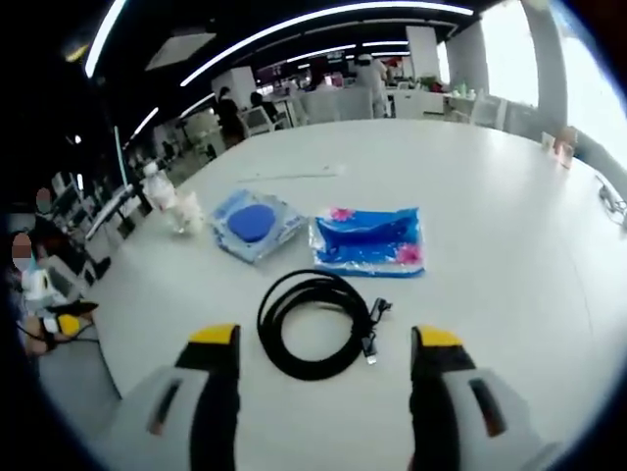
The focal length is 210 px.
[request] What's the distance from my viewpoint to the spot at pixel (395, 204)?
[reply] approx. 12.2 in
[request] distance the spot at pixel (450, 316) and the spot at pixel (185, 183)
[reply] approx. 38.5 in
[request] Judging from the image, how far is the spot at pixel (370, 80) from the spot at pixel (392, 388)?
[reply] approx. 104.7 in
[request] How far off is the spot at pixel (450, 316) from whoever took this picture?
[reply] approx. 6.4 in
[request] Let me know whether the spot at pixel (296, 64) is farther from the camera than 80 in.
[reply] yes
